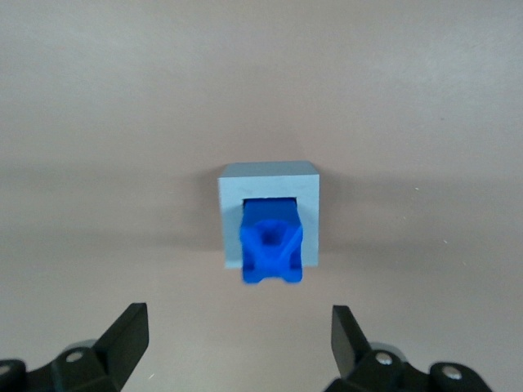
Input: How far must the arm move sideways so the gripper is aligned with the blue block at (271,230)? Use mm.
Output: Right 14 millimeters
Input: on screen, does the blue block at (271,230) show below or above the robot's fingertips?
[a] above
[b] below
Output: a
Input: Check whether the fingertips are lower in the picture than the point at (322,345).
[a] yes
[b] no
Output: b
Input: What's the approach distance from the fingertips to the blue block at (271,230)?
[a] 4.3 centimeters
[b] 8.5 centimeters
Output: b
